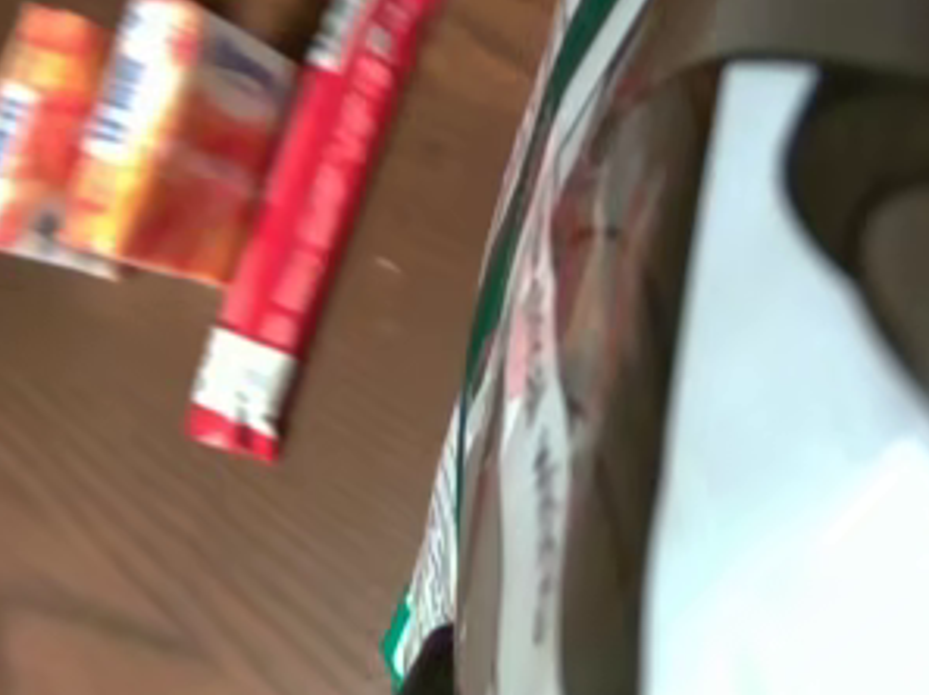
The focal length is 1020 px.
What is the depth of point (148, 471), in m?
0.323
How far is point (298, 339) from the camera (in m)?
0.296
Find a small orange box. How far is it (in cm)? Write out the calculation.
Position in the image: (198, 86)
Endpoints: (141, 268), (217, 16)
Span in pixels = sqrt((217 - 141)**2 + (268 - 16)**2) = 263 px
Physical span ~ 7.3 cm
Distance from the camera = focal length * physical span / span in pixels = 1020 * 7.3 / 263 = 28.3 cm
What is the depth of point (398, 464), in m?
0.277
